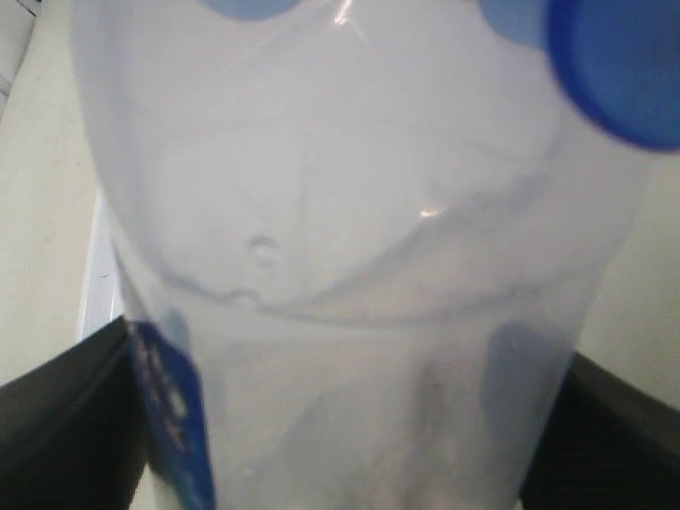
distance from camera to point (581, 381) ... 84 millimetres
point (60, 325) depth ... 312 millimetres
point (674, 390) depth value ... 131 millimetres
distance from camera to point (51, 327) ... 316 millimetres
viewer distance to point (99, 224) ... 340 millimetres
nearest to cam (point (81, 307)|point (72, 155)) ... point (81, 307)
